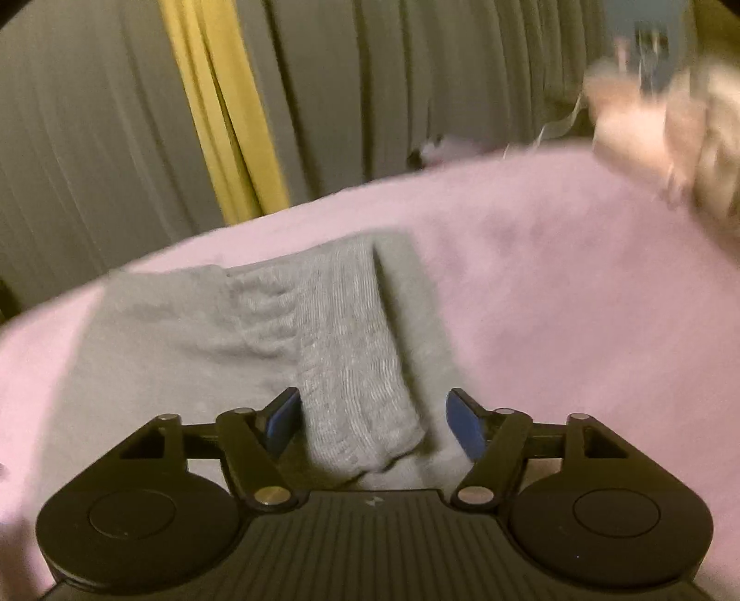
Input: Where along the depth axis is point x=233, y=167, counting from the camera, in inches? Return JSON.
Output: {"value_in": 41.0}
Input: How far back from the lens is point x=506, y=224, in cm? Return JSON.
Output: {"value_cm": 35.1}
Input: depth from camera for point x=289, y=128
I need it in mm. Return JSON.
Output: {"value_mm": 1001}
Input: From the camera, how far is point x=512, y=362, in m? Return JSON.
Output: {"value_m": 0.233}
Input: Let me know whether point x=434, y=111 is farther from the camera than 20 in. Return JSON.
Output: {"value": true}
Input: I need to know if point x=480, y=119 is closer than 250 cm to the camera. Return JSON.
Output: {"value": true}
